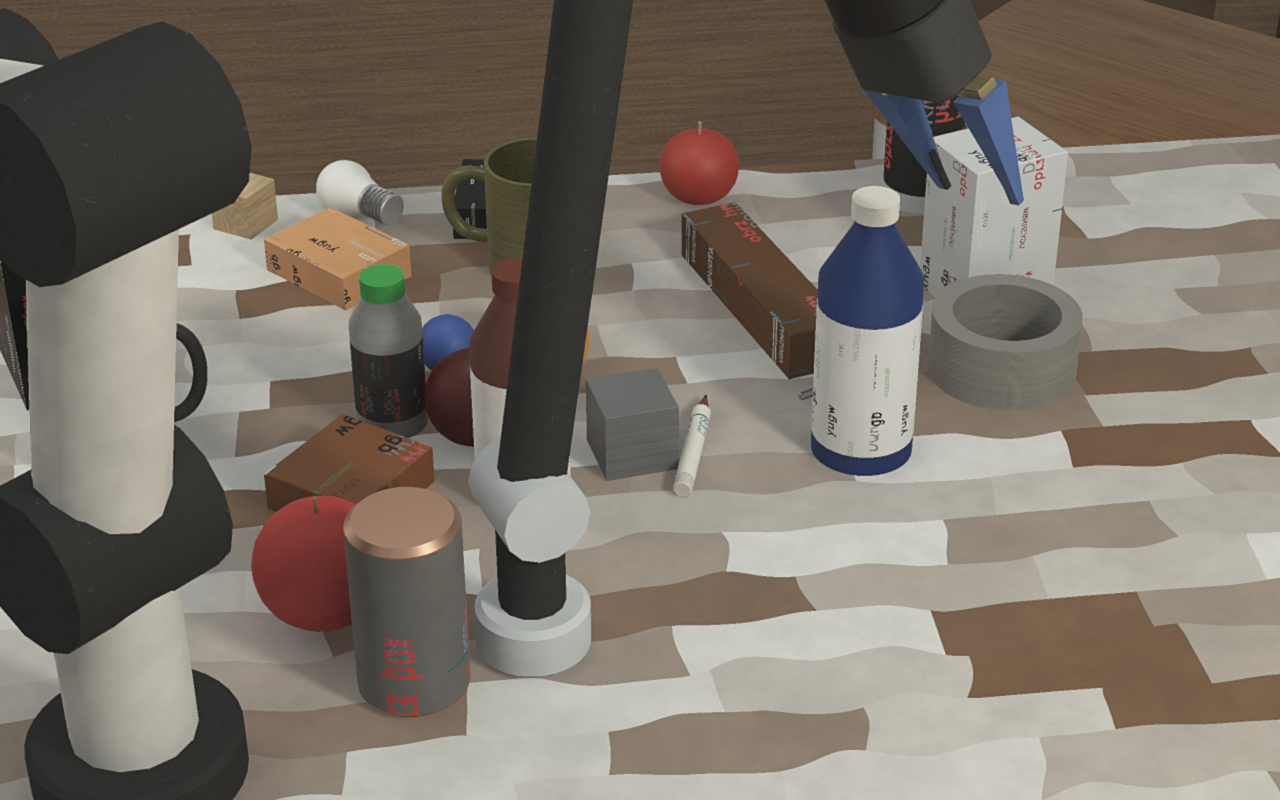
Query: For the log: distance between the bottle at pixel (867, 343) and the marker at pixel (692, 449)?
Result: 0.14 m
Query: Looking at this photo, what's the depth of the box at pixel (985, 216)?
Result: 1.67 m
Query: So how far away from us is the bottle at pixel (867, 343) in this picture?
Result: 1.50 m
